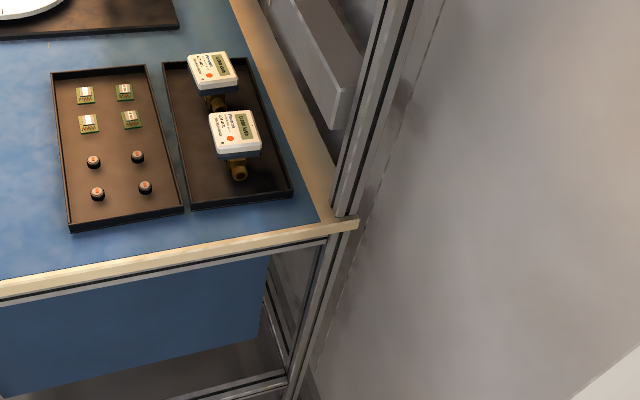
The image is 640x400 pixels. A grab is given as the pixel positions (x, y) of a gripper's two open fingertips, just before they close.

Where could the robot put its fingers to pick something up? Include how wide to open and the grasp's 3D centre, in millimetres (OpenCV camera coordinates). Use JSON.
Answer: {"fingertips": [[193, 95], [239, 86]], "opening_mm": 88, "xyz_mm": [-186, -197, 1042]}

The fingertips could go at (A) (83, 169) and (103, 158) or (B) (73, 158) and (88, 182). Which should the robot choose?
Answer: A

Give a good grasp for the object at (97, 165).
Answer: [[74, 172], [112, 157]]

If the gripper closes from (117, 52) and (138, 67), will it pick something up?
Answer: No

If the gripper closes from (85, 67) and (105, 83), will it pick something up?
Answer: Yes

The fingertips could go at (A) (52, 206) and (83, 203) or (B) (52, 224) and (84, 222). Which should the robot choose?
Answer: A

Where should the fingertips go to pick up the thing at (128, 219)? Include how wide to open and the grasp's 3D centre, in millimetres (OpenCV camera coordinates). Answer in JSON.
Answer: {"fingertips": [[56, 191], [77, 186]], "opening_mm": 32, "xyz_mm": [-400, -17, 910]}

